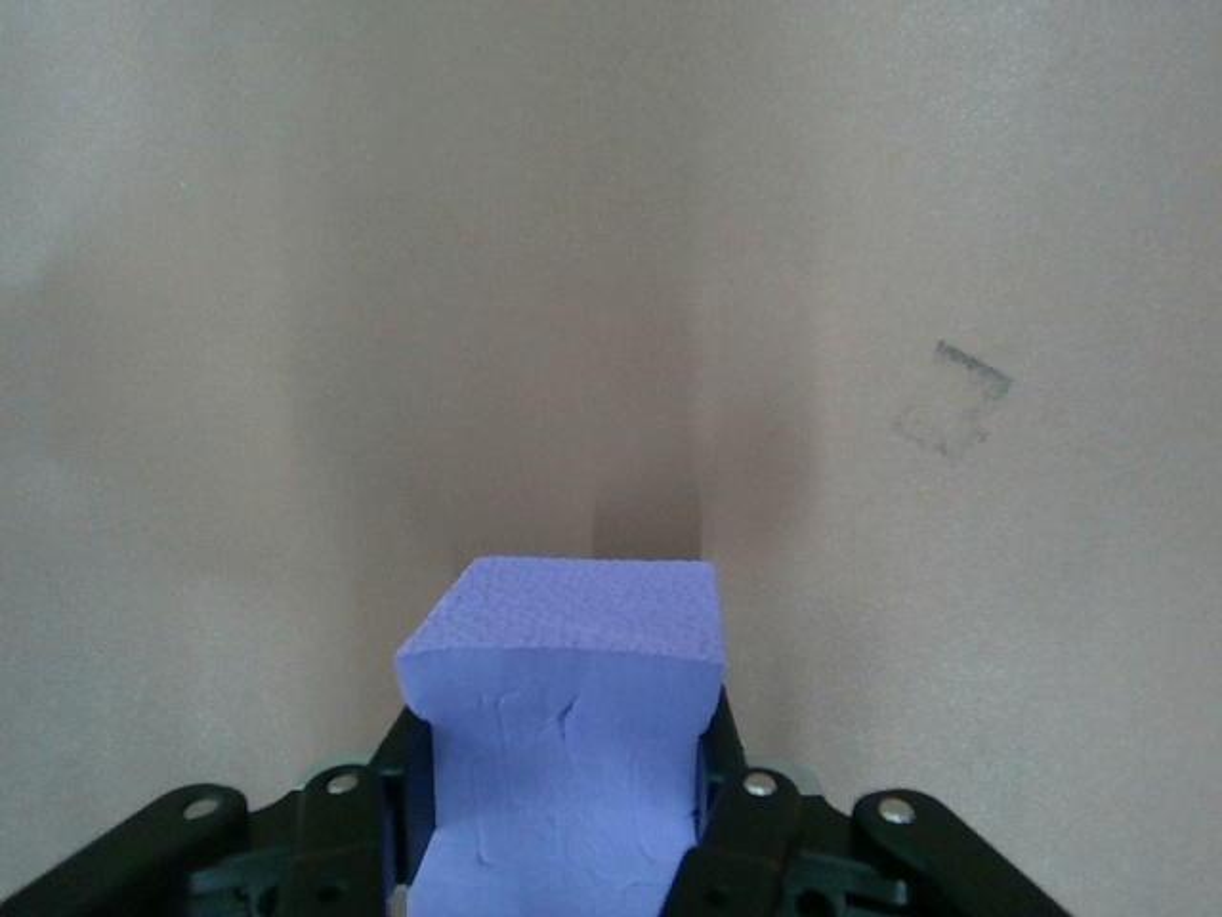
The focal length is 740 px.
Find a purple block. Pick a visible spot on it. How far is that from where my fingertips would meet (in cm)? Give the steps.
Where the fingertips would meet: pixel (570, 746), depth ≈ 16.4 cm
Purple block: pixel (562, 679), depth ≈ 13.4 cm
Ahead = object depth - fingertip depth = 13.4 - 16.4 = -3.0 cm
Right of the fingertips ≈ 0.0 cm
Down from the fingertips ≈ -2.4 cm
Total distance = sqrt(ahead^2 + right^2 + down^2) = sqrt((-3.0)^2 + 0.0^2 + (-2.4)^2) = 3.8 cm
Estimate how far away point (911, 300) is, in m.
0.18
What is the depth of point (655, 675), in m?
0.13
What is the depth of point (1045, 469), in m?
0.18
